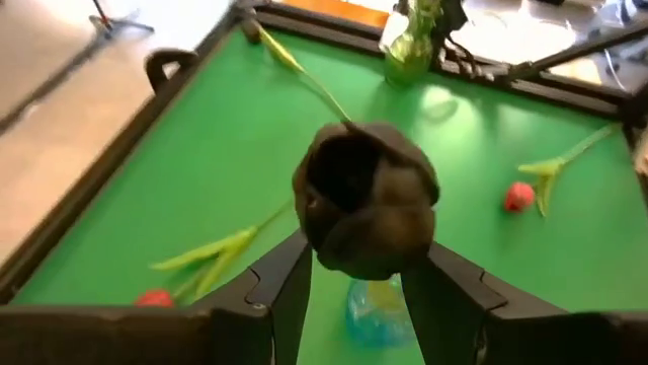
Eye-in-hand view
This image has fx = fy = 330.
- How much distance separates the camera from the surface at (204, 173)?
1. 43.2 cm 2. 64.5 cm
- 1. 43.2 cm
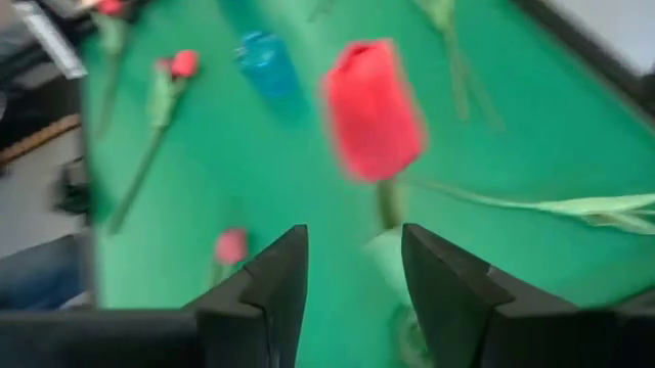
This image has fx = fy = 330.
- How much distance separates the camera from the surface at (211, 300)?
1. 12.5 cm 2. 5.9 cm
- 2. 5.9 cm
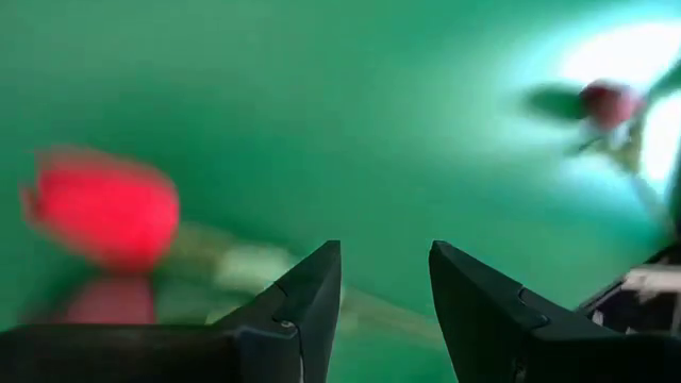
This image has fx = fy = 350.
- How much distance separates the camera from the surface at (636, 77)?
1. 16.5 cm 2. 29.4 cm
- 2. 29.4 cm
